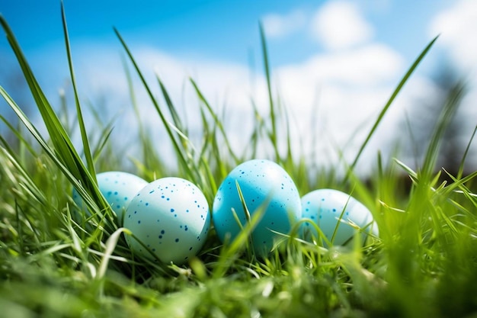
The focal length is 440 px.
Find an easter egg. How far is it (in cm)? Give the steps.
Location: (257, 198)
Edges: (216, 232), (291, 178)
Span in the image = √((291 − 216)² + (232 − 178)²) = 92 px
Real span ≈ 4.4 cm
Depth = focal length × real span / span in the image = 440 × 4.4 / 92 = 21.0 cm
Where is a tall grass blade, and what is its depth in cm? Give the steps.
Location: (390, 103)
Edges: (343, 182), (437, 36)
Span in the image = √((437 − 343)² + (182 − 36)²) = 174 px
Real span ≈ 8.4 cm
Depth = focal length × real span / span in the image = 440 × 8.4 / 174 = 21.2 cm
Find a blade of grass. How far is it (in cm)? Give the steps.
Location: (158, 110)
Edges: (114, 28), (193, 179)
Span in the image = √((193 − 114)² + (179 − 28)²) = 170 px
Real span ≈ 9.4 cm
Depth = focal length × real span / span in the image = 440 × 9.4 / 170 = 24.3 cm
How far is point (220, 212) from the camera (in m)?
0.213
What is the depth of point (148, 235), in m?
0.197
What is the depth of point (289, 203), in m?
0.213
